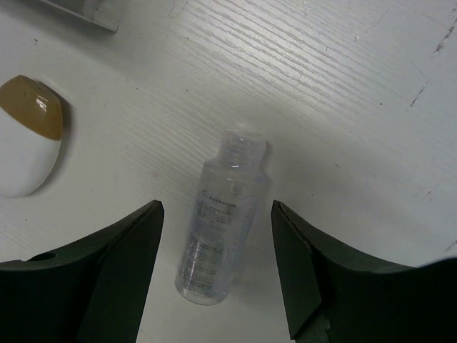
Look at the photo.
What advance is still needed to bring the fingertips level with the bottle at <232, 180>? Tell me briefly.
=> Estimated 0.023 m.
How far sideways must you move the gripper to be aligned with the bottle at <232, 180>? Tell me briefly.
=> Maybe 0.008 m right.
